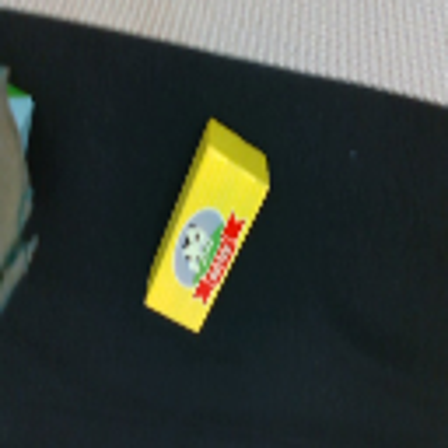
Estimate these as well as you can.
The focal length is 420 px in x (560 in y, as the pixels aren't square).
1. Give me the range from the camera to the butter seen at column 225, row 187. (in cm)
20.7cm
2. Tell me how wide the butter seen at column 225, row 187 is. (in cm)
3.7cm
